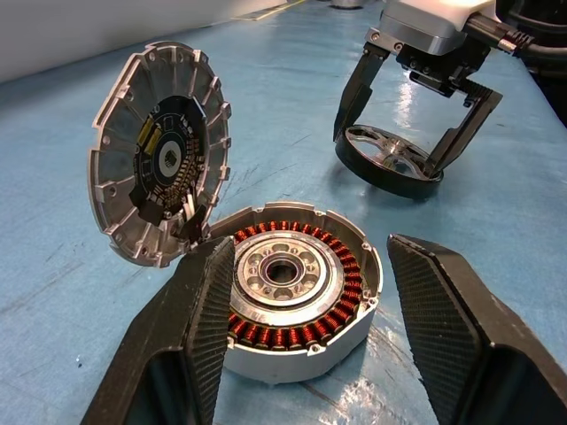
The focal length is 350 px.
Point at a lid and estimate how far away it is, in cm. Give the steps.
Location: (158, 170)
Opposite edges: (156, 266), (162, 42)
Size in the image = √((162 - 156)² + (266 - 42)²) = 224 px
True size ≈ 7.7 cm
Distance from the camera = focal length × true size / size in the image = 350 × 7.7 / 224 = 12.0 cm
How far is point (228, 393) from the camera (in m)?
0.13
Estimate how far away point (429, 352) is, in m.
0.08
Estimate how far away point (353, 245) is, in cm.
16.6
